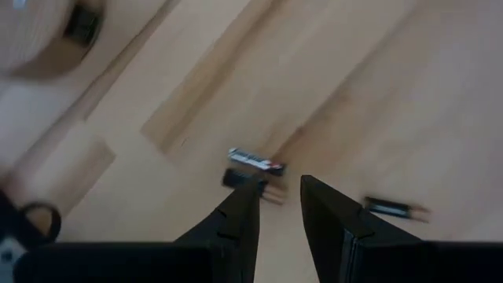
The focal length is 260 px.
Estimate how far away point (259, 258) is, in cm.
20.3
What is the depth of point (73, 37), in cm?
19.5
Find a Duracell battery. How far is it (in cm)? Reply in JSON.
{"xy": [397, 209], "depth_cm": 18.4}
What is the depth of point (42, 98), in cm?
21.8
